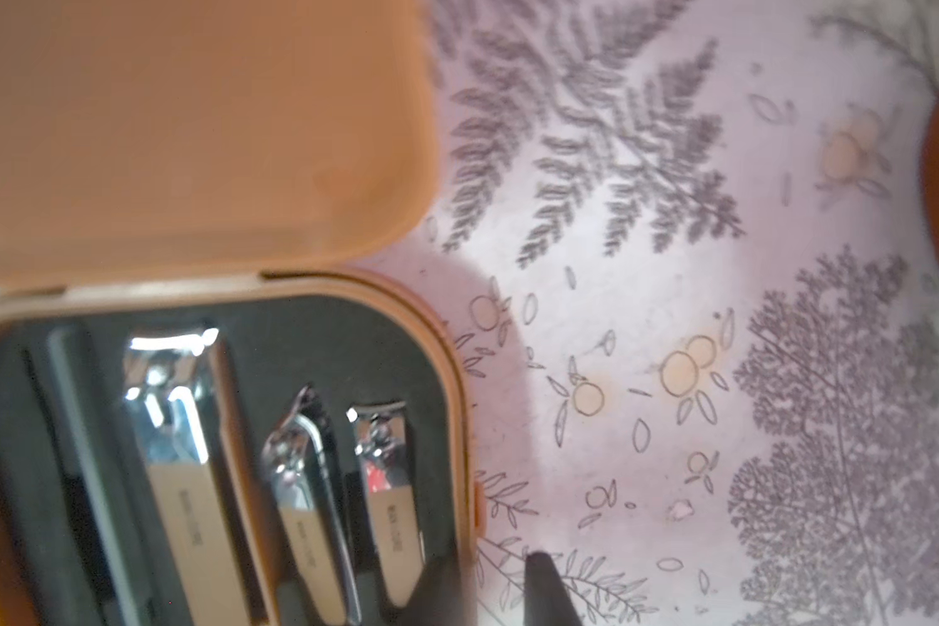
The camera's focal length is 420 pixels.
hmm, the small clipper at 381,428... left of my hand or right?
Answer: left
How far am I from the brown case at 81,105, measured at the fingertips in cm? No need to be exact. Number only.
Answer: 12
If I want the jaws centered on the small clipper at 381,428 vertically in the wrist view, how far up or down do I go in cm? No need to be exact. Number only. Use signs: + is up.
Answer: 3
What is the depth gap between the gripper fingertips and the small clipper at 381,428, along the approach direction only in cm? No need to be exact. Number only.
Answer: 2
